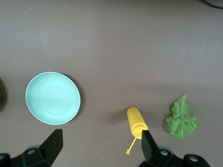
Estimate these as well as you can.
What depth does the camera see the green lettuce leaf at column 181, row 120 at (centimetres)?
50.5
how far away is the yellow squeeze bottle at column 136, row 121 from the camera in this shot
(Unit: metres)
0.392
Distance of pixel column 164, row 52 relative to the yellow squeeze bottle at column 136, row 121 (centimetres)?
26.0
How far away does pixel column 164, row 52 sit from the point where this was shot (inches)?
18.6
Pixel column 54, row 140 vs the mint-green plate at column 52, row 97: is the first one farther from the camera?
no
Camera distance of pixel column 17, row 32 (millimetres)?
465
